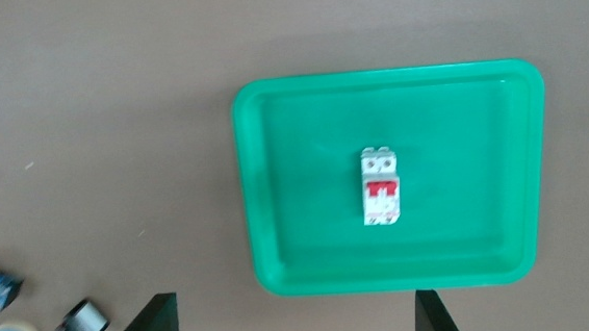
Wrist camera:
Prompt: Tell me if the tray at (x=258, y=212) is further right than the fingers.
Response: No.

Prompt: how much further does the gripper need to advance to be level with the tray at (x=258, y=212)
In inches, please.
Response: About 12.1 in.

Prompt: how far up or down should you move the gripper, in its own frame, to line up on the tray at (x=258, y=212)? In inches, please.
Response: 1.9 in down.

